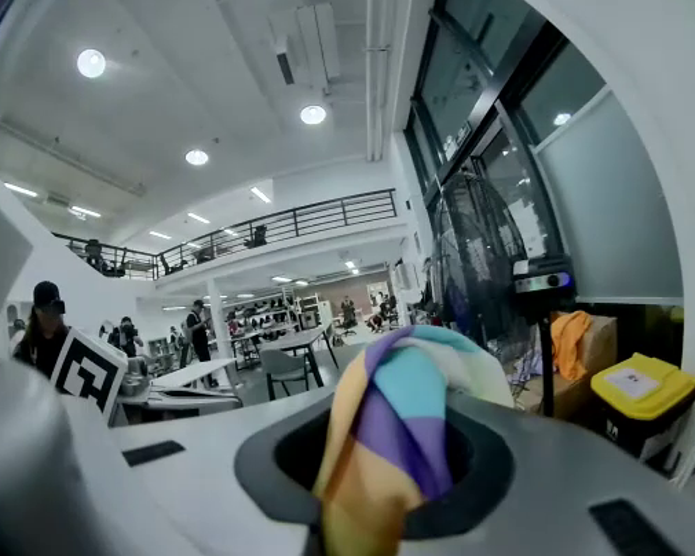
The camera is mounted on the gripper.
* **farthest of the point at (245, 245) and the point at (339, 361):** the point at (245, 245)
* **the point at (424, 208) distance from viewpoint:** 4.0 m
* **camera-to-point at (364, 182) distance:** 5.5 m
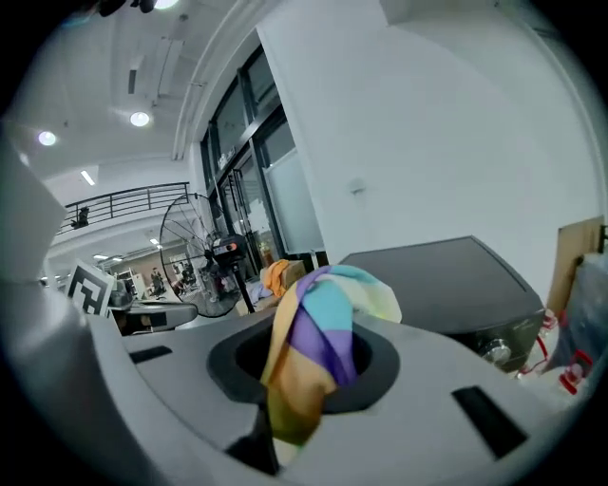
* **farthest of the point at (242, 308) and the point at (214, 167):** the point at (214, 167)
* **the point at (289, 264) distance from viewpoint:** 1.6 m
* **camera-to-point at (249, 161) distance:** 2.1 m
